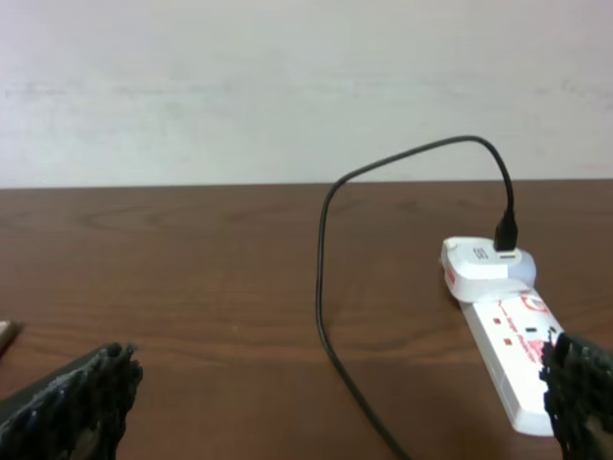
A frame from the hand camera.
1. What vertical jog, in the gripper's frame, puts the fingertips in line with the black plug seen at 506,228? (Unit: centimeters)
down 7.2
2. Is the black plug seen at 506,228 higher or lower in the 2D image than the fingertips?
higher
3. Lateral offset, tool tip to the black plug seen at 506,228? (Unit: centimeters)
right 14.4
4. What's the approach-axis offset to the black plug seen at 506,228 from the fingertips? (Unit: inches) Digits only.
9.5
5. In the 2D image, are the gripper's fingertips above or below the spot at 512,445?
above
